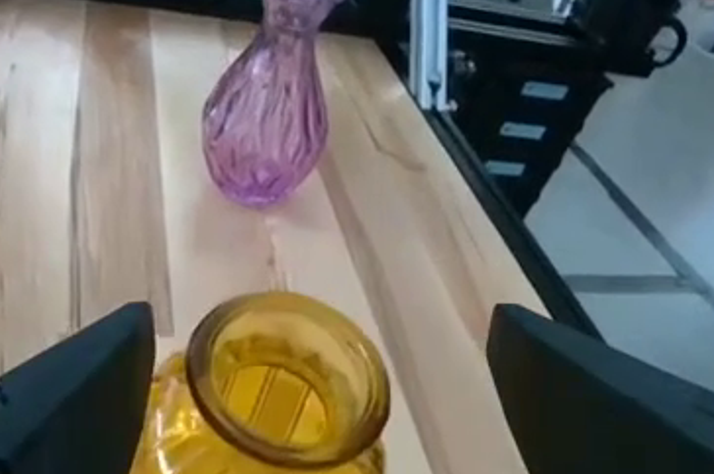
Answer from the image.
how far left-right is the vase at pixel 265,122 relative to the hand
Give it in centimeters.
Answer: 1.4 centimetres left
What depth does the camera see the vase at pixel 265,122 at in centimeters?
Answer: about 29.2 centimetres
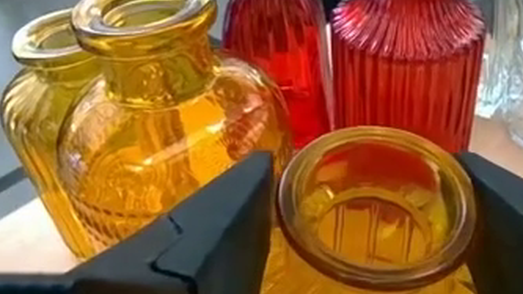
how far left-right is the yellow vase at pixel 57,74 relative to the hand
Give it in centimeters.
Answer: 9.8 centimetres left
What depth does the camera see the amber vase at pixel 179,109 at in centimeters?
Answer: about 13.5 centimetres
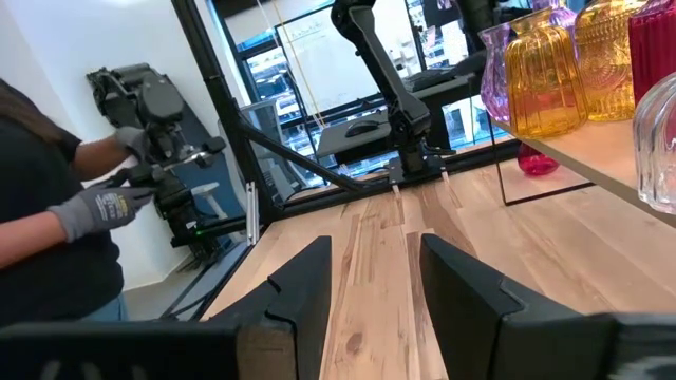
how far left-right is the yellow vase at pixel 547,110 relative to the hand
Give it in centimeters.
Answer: 16.9 centimetres right
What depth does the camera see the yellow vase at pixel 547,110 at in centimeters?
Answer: about 30.3 centimetres
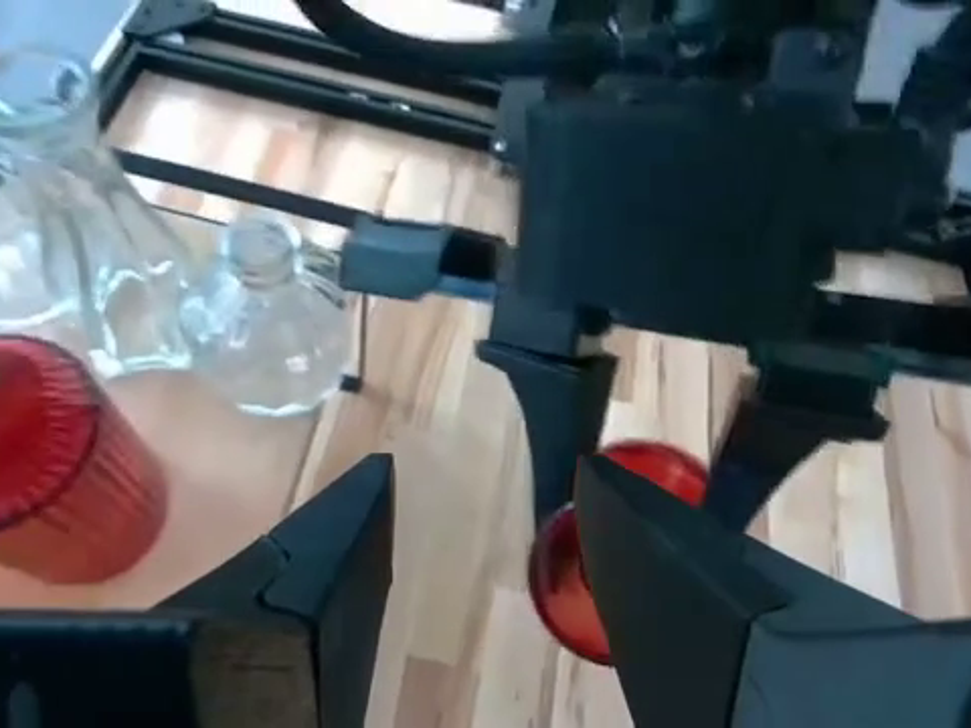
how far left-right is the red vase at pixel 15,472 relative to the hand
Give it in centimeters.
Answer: 11.7 centimetres left
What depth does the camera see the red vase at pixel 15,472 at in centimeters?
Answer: about 16.4 centimetres
